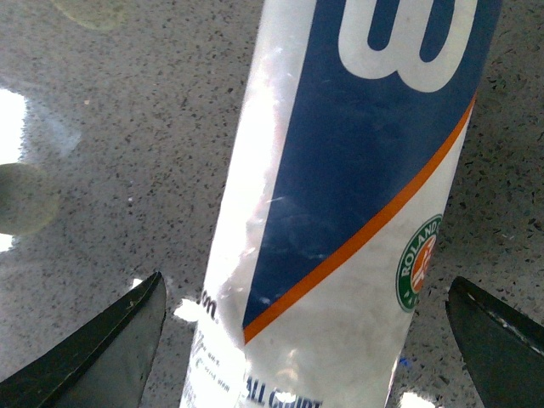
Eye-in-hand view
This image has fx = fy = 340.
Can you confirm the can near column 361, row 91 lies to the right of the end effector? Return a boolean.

true

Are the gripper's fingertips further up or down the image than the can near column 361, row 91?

down

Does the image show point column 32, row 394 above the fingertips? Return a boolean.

false

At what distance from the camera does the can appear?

7.6 cm

